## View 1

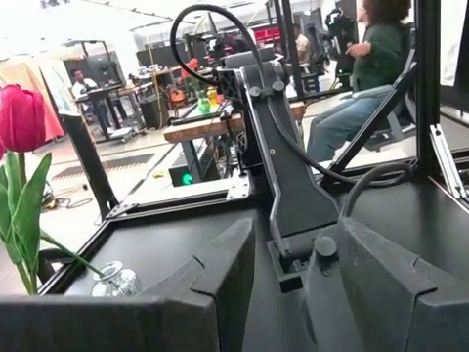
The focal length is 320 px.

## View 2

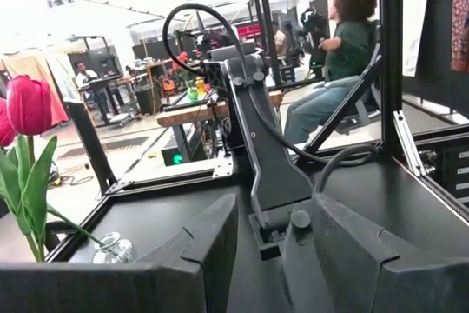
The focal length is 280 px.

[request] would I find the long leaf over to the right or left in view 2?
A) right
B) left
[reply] B) left
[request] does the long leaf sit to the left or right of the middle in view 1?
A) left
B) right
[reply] A) left
